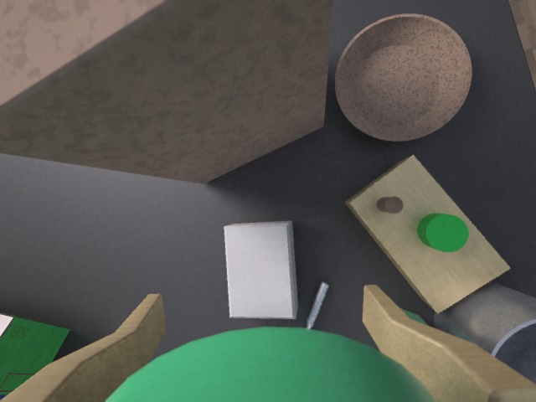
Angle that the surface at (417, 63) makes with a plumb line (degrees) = 90
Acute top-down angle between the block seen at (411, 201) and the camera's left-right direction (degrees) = 52
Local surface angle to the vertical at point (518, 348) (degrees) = 90
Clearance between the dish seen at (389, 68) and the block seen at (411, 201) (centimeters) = 0.9
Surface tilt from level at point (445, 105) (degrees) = 48
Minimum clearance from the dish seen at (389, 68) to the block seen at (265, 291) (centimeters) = 6.4
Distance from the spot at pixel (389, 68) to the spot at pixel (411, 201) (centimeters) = 7.9
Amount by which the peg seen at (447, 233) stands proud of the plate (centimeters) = 1.1
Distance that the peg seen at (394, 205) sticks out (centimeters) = 1.7
